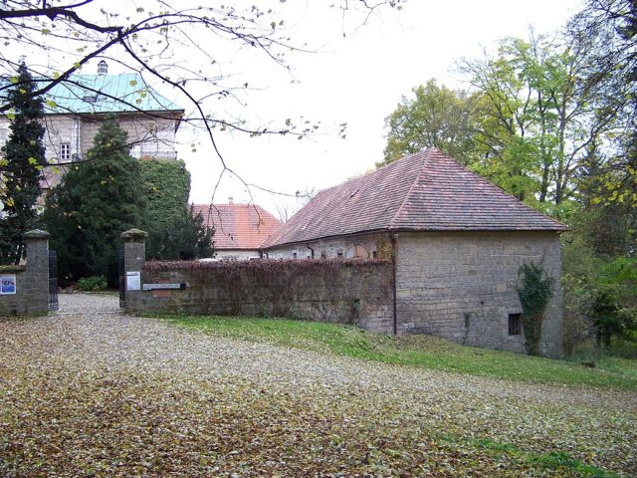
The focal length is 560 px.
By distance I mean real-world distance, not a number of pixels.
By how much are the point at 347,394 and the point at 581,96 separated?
7242 mm

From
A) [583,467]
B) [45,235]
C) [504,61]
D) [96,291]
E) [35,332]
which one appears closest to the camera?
[583,467]

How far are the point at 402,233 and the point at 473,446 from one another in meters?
12.2

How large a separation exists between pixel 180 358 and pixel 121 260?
716 cm

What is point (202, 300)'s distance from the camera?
16.4 m

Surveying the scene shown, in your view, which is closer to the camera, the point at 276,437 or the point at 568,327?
the point at 276,437

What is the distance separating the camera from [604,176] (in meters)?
10.7

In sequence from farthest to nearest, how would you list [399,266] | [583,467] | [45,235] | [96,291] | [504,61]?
[504,61], [96,291], [399,266], [45,235], [583,467]

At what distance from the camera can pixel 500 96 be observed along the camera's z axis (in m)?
29.9

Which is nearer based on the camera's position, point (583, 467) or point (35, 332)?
point (583, 467)

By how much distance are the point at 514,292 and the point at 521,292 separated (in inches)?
9.9

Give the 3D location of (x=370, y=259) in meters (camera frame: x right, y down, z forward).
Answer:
(1.69, 0.66, 18.05)

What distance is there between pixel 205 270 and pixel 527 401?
31.8 feet

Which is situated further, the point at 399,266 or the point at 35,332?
the point at 399,266

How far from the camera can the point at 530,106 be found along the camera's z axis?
29.4 metres

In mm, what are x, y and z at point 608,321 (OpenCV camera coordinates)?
(13463, 3810, 25969)

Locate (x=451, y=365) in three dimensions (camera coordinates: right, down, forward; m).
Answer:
(3.25, 3.10, 13.68)

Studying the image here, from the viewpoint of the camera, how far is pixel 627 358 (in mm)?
23172

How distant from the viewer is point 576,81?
10836 millimetres

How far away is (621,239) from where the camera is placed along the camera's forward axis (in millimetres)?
21953

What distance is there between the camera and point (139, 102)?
5645mm

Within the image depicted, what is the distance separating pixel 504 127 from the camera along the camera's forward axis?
31.4 m

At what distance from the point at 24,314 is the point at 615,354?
22391 mm
